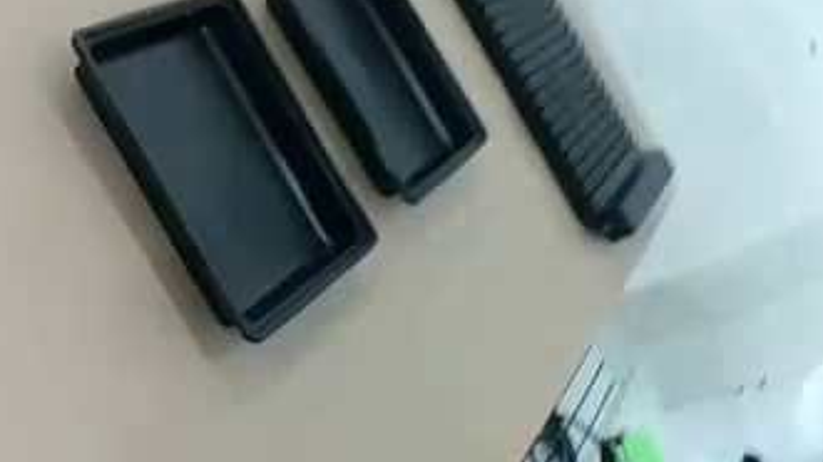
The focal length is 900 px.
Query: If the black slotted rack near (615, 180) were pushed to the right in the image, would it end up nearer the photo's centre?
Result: No.
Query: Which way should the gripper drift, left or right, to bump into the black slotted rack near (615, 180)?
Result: Right.
